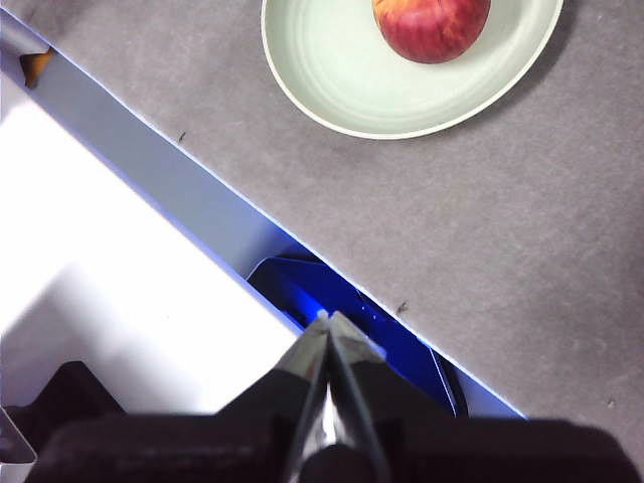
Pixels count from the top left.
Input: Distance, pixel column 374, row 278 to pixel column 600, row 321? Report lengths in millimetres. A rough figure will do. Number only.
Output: 134
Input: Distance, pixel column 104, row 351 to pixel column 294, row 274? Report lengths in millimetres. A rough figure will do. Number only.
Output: 633
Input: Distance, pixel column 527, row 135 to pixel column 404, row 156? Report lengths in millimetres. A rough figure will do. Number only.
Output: 79
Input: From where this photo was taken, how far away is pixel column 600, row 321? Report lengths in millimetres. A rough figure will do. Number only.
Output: 263
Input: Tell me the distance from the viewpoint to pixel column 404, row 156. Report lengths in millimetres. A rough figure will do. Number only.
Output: 312
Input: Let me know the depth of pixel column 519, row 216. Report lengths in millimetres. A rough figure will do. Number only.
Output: 284
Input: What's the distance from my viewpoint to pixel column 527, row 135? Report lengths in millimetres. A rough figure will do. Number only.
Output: 290
